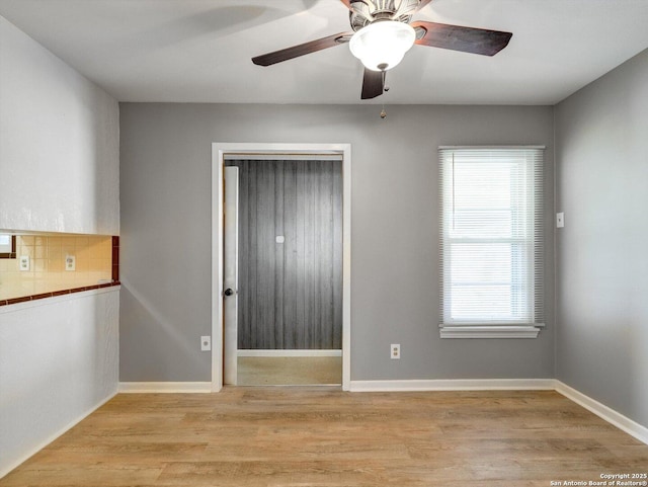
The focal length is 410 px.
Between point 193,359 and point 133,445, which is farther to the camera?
point 193,359

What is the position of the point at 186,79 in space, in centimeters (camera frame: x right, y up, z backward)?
(-101, 121, -304)

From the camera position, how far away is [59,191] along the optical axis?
2732 mm

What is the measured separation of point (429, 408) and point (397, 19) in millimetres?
2653

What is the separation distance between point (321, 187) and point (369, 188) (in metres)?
1.53

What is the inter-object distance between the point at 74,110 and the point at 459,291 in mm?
3287

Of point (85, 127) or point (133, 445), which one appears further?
point (85, 127)

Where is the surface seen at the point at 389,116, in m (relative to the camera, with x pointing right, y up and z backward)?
(0.57, 1.10, -3.58)

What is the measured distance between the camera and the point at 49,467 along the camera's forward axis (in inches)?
91.5

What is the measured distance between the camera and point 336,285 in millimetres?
5035

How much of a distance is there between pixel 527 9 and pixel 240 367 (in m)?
4.09

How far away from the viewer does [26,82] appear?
7.94ft

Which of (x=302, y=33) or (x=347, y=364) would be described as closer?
(x=302, y=33)

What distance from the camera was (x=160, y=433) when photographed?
8.96 ft

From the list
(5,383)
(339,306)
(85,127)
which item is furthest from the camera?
(339,306)

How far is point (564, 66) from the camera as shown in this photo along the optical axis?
2.82 m

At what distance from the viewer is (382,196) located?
11.7ft

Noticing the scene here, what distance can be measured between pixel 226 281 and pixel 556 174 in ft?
10.0

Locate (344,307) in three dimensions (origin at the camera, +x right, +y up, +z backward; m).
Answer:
(0.18, -0.55, -3.53)

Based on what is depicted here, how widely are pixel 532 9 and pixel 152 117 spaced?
2905 mm

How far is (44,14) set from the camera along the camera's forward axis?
218cm

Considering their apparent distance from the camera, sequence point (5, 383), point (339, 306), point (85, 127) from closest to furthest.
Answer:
1. point (5, 383)
2. point (85, 127)
3. point (339, 306)

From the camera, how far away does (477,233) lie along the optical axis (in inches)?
140
